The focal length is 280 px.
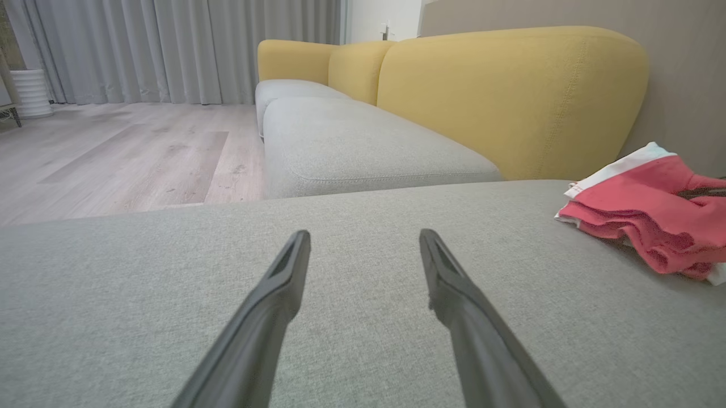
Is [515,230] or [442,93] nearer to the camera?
[515,230]

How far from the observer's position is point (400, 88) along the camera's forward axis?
1.285 meters

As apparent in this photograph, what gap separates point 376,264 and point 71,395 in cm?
20.1

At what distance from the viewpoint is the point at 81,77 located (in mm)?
2563

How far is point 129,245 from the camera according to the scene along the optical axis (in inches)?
9.83

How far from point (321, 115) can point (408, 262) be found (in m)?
0.799

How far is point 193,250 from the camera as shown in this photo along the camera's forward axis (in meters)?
0.244

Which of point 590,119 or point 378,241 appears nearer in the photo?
point 378,241

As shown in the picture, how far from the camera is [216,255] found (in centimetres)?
23.9

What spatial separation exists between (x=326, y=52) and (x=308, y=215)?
2541 mm

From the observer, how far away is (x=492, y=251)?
268mm

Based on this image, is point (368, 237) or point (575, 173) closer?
point (368, 237)

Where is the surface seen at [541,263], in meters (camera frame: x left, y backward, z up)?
(-0.169, -0.258, -0.045)

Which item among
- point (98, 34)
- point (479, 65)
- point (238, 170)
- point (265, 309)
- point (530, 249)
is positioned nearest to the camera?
point (265, 309)

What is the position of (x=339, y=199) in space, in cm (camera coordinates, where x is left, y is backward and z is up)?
(3.2, -37.7, 2.2)

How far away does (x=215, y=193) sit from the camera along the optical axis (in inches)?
45.93

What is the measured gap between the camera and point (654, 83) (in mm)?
641

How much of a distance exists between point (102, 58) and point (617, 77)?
3.881 metres

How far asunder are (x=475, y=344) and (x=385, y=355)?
0.387ft

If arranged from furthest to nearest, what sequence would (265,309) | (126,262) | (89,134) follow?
(89,134) → (126,262) → (265,309)

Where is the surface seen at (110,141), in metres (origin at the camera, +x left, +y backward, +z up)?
(1.566, -1.666, 0.465)

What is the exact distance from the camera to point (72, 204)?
991mm

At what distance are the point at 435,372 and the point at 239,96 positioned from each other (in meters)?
3.618
